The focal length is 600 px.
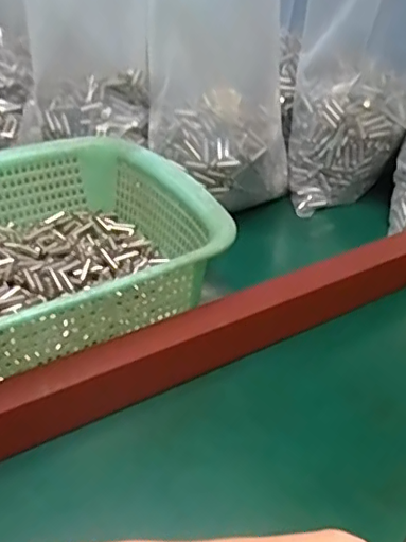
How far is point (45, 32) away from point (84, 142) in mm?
94

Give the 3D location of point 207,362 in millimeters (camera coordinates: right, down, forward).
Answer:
(3, 63, 410)

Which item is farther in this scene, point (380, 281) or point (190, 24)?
point (190, 24)

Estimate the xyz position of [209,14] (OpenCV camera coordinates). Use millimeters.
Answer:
(7, -215, 541)

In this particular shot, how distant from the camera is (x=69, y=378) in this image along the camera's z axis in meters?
0.358

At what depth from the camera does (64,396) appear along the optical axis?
0.356 m

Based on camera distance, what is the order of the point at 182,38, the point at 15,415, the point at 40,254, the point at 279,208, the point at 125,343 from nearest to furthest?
the point at 15,415 → the point at 125,343 → the point at 40,254 → the point at 182,38 → the point at 279,208

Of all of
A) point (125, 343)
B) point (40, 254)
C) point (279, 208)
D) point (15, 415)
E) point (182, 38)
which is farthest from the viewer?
point (279, 208)

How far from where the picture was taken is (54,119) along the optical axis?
0.555 meters

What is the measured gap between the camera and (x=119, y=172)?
0.535m

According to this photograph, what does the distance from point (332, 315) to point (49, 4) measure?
343 mm

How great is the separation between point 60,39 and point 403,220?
336 mm

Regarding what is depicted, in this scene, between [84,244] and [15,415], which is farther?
[84,244]

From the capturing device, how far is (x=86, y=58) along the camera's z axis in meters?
0.585

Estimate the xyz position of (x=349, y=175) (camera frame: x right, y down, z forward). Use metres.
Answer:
(0.138, -0.089, 0.567)

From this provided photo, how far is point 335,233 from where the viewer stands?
580 millimetres

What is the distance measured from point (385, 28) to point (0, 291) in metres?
0.418

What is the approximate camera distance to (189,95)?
1.843 ft

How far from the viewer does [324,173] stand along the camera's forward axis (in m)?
0.569

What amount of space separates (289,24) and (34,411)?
43.4 cm

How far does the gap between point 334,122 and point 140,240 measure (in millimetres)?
204

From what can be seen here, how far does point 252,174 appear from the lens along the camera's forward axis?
1.759ft

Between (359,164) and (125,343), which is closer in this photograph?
(125,343)
